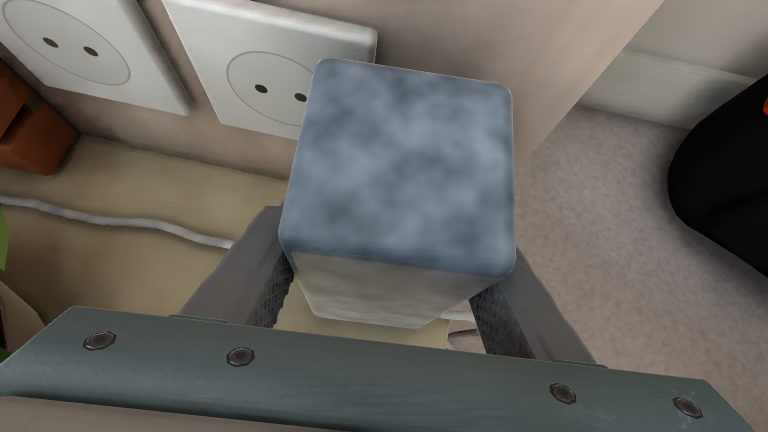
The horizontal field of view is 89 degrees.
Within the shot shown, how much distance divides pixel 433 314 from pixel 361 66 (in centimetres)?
11.4

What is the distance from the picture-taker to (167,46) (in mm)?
185

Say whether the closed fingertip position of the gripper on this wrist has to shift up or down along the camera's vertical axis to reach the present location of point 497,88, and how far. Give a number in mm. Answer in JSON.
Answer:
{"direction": "up", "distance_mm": 39}

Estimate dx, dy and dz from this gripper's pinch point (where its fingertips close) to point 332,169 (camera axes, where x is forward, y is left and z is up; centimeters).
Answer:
(-9.3, 1.6, 1.0)

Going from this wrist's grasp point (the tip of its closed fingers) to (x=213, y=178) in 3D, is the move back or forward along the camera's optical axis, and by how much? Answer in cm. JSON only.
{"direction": "forward", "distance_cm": 7.7}

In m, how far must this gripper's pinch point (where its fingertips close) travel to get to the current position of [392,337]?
0.096

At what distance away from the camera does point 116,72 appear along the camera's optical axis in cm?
19.6

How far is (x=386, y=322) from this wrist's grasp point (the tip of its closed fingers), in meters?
0.068

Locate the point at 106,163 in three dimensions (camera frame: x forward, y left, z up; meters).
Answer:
(0.281, 0.198, 0.037)

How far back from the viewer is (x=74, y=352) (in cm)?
6.5

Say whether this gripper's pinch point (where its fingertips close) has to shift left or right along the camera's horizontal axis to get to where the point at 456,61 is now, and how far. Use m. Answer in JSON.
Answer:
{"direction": "right", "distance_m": 0.029}

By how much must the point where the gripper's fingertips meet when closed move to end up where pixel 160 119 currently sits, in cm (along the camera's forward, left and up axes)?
(4.1, 14.2, 5.7)

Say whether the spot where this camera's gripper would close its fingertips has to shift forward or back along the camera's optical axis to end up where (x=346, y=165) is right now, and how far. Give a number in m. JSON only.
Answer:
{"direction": "back", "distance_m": 0.092}

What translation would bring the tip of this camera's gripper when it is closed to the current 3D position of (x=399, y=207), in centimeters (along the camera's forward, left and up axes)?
(-9.5, -0.3, -0.1)

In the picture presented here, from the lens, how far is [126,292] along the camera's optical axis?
25.0 cm

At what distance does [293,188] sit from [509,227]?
0.064 m

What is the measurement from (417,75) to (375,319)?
0.139 m

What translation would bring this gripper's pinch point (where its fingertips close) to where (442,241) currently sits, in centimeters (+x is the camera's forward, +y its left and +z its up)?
(-9.8, -1.5, -1.1)

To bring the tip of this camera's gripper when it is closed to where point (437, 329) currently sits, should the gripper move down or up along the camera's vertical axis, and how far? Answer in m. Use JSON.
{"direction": "down", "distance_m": 0.079}

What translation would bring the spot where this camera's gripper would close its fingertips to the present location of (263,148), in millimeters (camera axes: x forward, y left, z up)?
(50, 80, 40)
